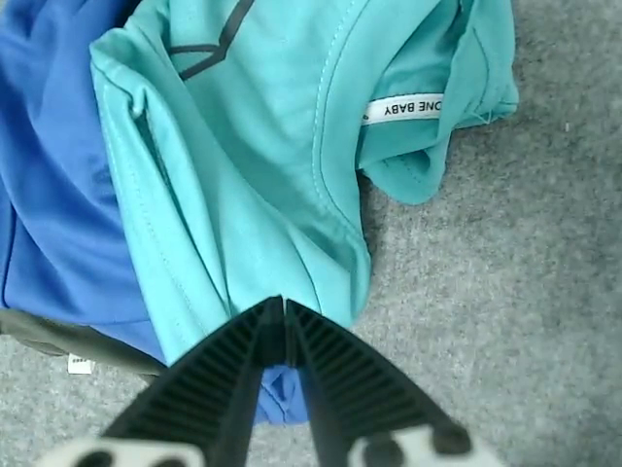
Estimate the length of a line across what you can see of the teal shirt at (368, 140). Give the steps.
Physical size ≈ 15.1 cm
Opposite edges: (115, 189), (509, 113)
Apparent size = √((509 − 115)² + (189 − 113)²) = 401 px
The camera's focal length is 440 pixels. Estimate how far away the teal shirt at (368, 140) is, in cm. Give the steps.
Depth = focal length × physical size ÷ apparent size = 440 × 15.1 ÷ 401 = 16.6 cm
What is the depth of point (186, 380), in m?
0.092
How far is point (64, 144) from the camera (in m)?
0.152
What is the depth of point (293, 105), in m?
0.160
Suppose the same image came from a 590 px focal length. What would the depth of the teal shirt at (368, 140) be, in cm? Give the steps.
Depth = focal length × physical size ÷ apparent size = 590 × 15.1 ÷ 401 = 22.2 cm
